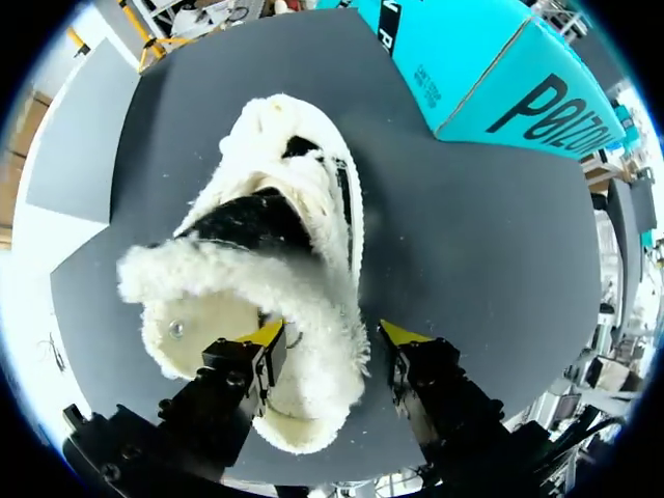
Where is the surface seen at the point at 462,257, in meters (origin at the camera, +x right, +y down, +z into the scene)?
(0.113, 0.010, 0.169)

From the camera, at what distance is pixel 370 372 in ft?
0.527

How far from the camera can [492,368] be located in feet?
0.529

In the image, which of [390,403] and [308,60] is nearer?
[390,403]

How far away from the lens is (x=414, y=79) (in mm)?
162

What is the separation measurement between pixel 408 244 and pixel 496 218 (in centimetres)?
10.5

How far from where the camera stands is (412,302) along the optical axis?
16.6 centimetres

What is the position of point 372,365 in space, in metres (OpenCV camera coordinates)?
(0.033, 0.099, 0.161)

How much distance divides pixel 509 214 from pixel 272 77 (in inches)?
11.47

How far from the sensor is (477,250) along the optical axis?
170 mm

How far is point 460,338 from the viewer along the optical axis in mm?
164

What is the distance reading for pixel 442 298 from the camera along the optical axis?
6.54 inches

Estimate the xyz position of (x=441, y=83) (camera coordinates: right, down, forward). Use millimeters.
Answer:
(90, -135, 128)

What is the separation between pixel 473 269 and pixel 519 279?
72 millimetres

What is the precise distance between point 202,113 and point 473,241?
0.303 m

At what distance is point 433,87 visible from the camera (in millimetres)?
141

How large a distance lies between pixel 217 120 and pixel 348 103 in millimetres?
132

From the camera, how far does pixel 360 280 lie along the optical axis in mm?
166

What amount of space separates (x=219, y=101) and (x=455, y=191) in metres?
0.258
